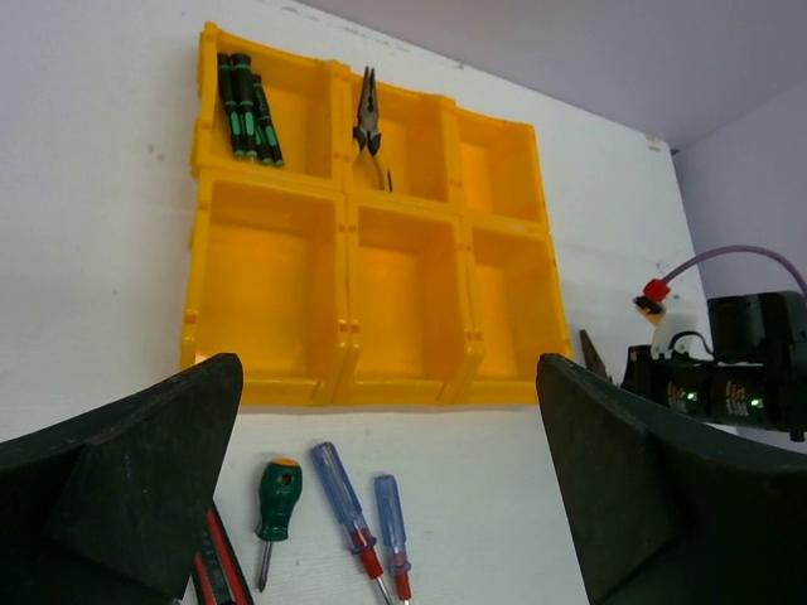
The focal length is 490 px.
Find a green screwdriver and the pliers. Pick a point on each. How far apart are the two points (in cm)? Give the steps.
Green screwdriver: pixel (281, 482), depth ~ 37.7 cm
Pliers: pixel (366, 131), depth ~ 50.6 cm
Offset across the image ~ 32.0 cm
Depth offset = 50.6 - 37.7 = 12.9 cm
Straight-line distance = sqrt(offset across the image**2 + depth offset**2) = sqrt(32.0**2 + 12.9**2) = 34.5 cm
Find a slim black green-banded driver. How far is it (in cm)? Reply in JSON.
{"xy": [242, 72], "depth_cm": 46.0}
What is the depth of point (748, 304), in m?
0.417
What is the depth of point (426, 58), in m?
0.635
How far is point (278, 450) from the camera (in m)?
0.411
